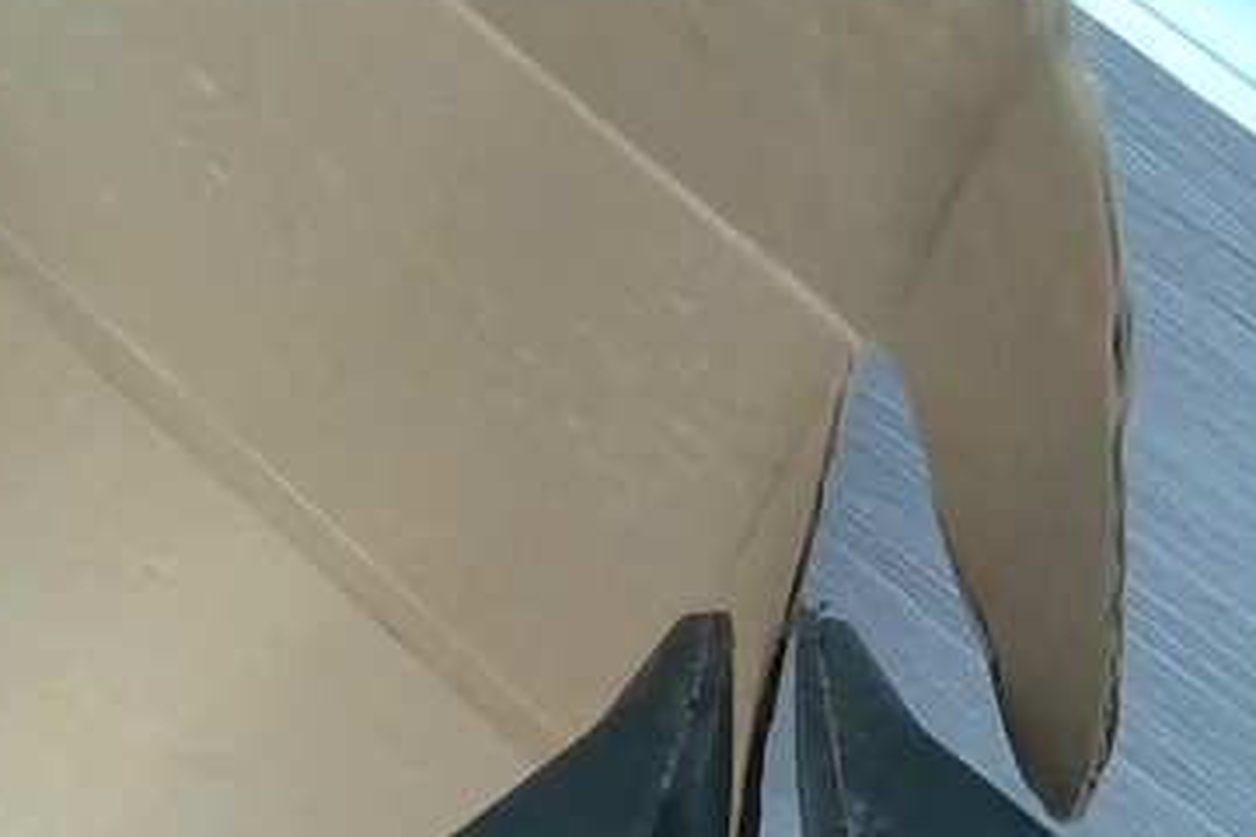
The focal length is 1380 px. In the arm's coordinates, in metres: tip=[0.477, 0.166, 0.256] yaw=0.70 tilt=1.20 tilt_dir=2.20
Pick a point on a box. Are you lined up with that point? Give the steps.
Box: pixel (284, 294)
Going straight down, the gripper lands at: (621, 804)
Offset right in the image ~ -0.077 m
Offset up in the image ~ 0.090 m
Image right, in the arm's axes = (cos(yaw), sin(yaw)) = (cos(0.70), sin(0.70)) = (0.765, 0.644)
Image up, in the arm's axes = (-sin(yaw), cos(yaw)) = (-0.644, 0.765)
Move = offset right * image right + offset up * image up = -0.077 * (0.765, 0.644) + 0.090 * (-0.644, 0.765) = (-0.117, 0.019) m
Target = tip + move = (0.477, 0.166) + (-0.117, 0.019) = (0.360, 0.185) m
Length of the move = sqrt((-0.117)**2 + 0.019**2) = 0.119 m
Lined up (within 0.02 m)? 0.119 >= 0.02, so no
